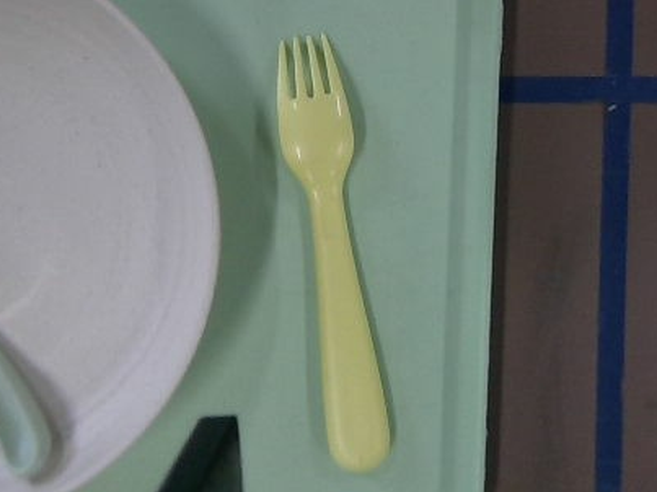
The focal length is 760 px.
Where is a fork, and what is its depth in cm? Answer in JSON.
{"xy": [317, 137], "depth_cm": 26.7}
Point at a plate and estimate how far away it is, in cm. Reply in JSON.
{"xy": [44, 134], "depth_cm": 27.4}
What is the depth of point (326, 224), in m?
0.270
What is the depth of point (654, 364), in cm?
28.2
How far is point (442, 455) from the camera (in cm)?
27.8
